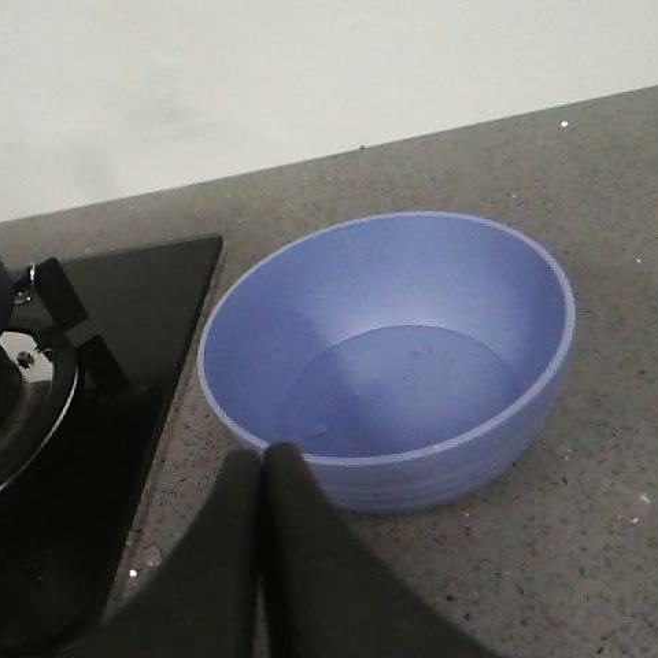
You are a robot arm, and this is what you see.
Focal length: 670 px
Prompt: Which side of the fingers is the light blue bowl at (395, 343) on, and how far over? (in cm) A rough figure will do.
Response: 7 cm to the right

Prompt: In the direction the gripper is pointing, how far off is the light blue bowl? (in cm) A rough figure will do.
Response: 22 cm

